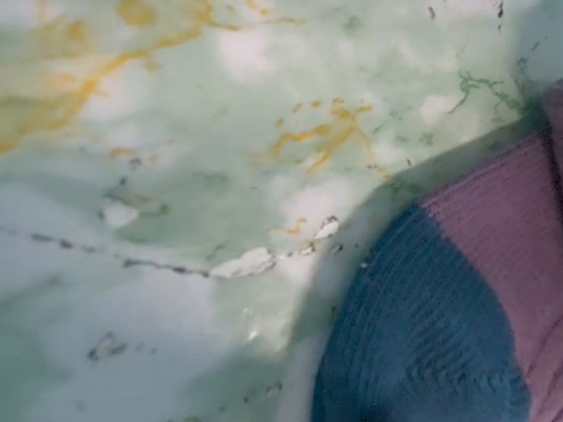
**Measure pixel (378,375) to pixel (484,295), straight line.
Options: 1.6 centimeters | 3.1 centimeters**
3.1 centimeters

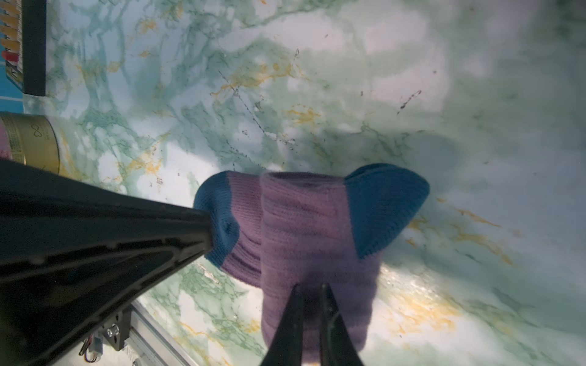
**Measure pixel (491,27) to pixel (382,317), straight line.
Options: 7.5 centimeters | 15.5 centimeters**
15.5 centimeters

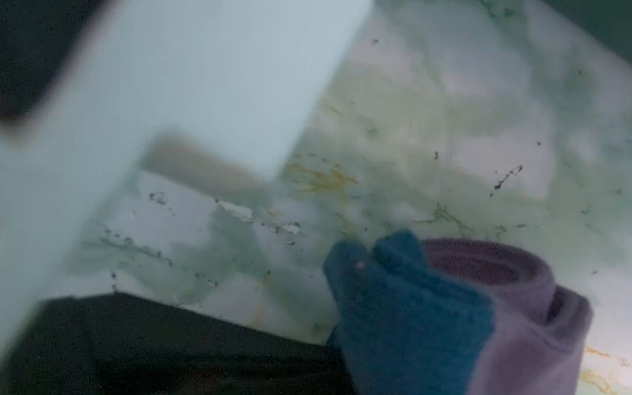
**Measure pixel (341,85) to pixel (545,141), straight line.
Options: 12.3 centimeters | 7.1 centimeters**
7.1 centimeters

